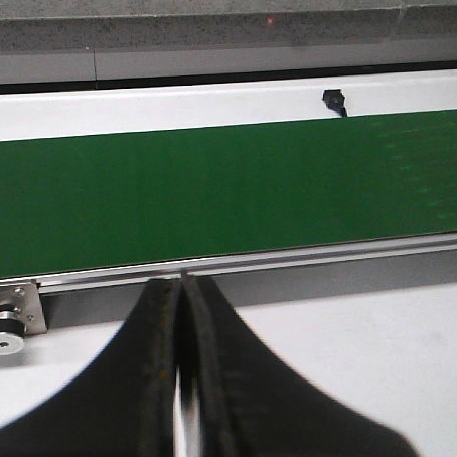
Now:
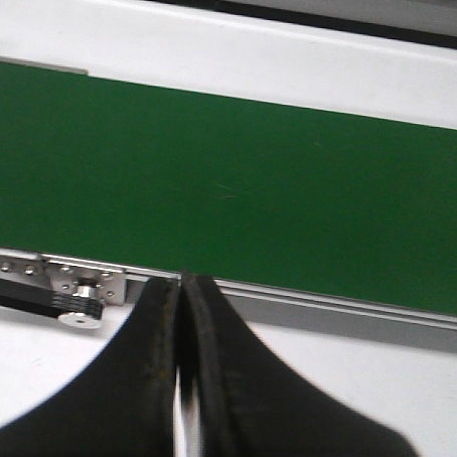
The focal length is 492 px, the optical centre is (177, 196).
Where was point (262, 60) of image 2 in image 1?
[140, 117]
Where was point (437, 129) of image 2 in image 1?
[278, 125]
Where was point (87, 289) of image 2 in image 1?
[5, 314]
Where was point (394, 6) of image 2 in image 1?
[234, 56]
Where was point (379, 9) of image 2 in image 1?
[224, 60]
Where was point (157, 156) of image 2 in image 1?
[51, 190]
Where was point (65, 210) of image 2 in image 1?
out of view
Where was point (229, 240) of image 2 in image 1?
[123, 238]
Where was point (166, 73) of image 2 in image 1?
hidden
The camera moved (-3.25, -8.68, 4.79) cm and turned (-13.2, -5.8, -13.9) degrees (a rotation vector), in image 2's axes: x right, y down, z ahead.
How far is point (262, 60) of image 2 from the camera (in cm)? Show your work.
Same point in image 1: (140, 117)
Lens distortion: small
Corrected for the turn = (140, 117) rotated by (13.2, 5.8, 13.9) degrees = (225, -6)
Shift in y = -6 − 60 = -66 px
Pixels from centre = -6 − 196 = -202 px
Depth = (focal length × move down − pixels from centre × move ahead) / shift = (492 × (-8.68) − (-202) × 4.79) / (-66) = (-4270.56 − (-967.58)) / (-66) = -3302.98 / (-66) = 50.0 cm
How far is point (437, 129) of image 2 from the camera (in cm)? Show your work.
Same point in image 1: (278, 125)
Lens distortion: small
Corrected for the turn = (278, 125) rotated by (13.2, 5.8, 13.9) degrees = (368, 36)
Shift in y = 36 − 129 = -93 px
Pixels from centre = 36 − 196 = -160 px
Depth = (focal length × move down − pixels from centre × move ahead) / shift = (492 × (-8.68) − (-160) × 4.79) / (-93) = (-4270.56 − (-766.4)) / (-93) = -3504.16 / (-93) = 37.7 cm
